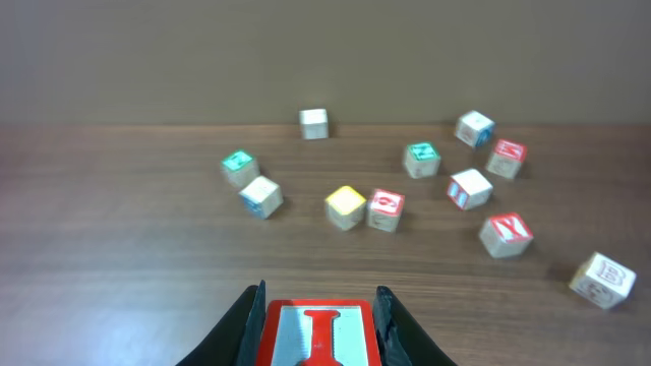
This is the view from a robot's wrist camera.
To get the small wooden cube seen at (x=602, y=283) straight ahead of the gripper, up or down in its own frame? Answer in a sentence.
In the tool frame, the vertical direction toward the small wooden cube seen at (x=602, y=283) is down.
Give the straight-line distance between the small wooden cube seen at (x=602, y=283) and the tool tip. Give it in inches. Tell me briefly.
About 12.0 inches from the small wooden cube seen at (x=602, y=283).
